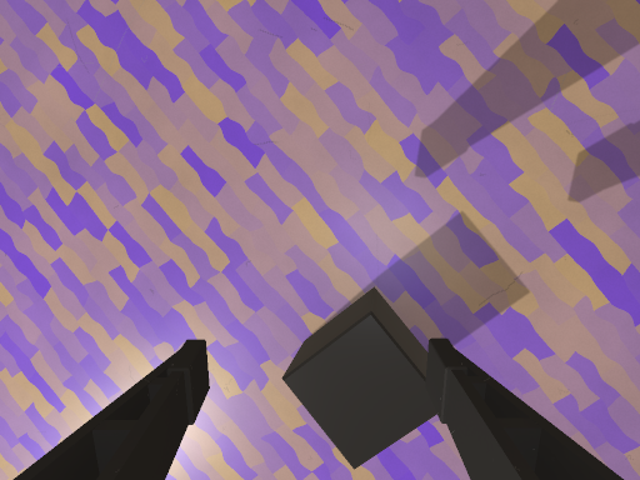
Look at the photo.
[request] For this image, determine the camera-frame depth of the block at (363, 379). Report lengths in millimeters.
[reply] around 159 mm
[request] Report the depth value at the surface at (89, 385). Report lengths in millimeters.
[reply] around 239 mm
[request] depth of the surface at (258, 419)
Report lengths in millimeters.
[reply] around 222 mm
